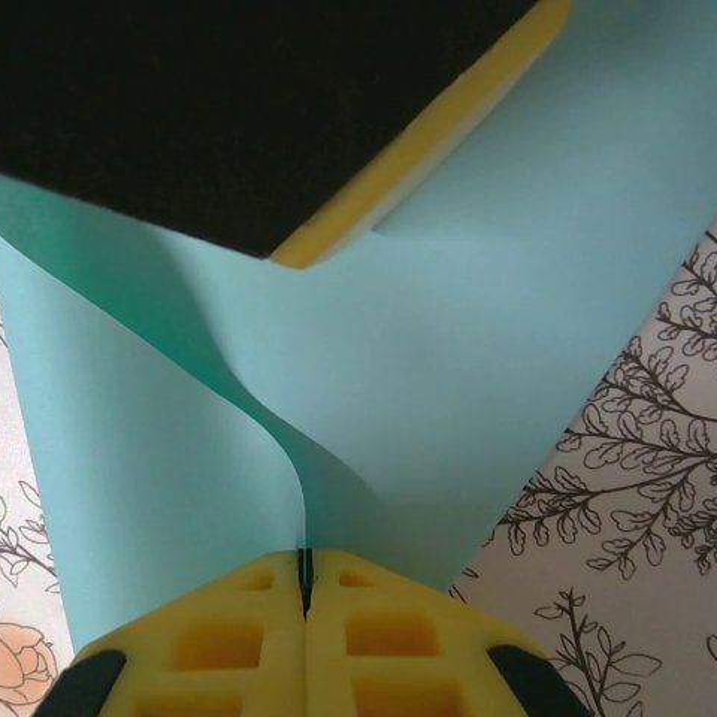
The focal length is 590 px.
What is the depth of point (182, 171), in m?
0.041
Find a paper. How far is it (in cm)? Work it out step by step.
Pixel: (417, 369)
Opposite edges: (29, 435), (695, 239)
Apparent span = √((695 - 29)² + (435 - 239)²) = 694 px
Real span ≈ 11.0 cm
Distance from the camera = focal length · real span / apparent span = 590 · 11.0 / 694 = 9.4 cm
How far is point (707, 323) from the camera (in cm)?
8.2
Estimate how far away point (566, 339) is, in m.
0.085
